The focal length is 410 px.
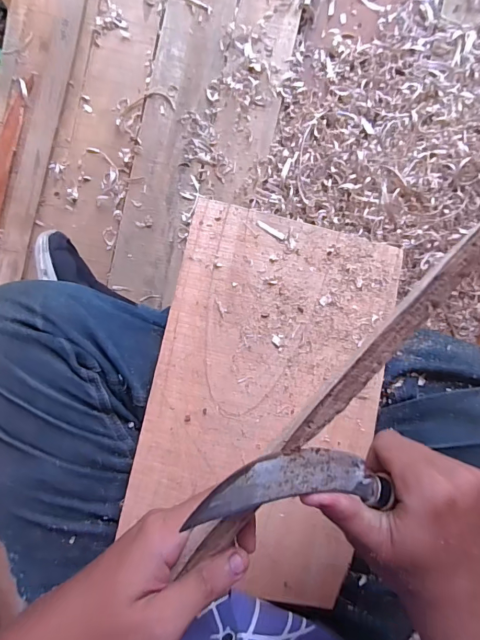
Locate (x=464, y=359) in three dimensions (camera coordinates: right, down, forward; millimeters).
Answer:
(208, 37, 384)

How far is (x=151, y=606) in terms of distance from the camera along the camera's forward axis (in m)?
0.21

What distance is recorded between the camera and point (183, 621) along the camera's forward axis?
0.21m

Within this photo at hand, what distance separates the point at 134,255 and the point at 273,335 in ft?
0.88

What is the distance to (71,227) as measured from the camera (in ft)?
1.81

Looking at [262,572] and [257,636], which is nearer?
[257,636]

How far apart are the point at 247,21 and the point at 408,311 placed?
54.7 cm

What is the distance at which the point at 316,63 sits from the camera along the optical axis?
0.56 m

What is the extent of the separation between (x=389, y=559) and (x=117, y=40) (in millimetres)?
641

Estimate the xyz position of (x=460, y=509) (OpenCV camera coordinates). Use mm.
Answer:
(116, 100, 218)

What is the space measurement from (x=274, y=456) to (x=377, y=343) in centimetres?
7.4

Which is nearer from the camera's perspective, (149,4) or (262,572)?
(262,572)

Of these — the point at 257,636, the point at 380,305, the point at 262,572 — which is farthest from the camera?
the point at 380,305

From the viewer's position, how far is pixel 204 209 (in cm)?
38.8

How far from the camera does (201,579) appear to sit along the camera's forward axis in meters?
0.22

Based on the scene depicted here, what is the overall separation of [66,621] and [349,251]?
0.35m

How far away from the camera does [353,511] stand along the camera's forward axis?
0.22 metres

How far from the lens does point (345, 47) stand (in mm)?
558

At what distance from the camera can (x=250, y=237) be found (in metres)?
0.39

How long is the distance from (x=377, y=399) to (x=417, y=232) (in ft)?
0.92

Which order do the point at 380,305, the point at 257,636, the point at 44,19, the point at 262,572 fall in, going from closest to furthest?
the point at 257,636 → the point at 262,572 → the point at 380,305 → the point at 44,19

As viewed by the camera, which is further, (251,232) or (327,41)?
(327,41)

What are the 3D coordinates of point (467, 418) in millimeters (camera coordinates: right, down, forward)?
(199, 86, 363)
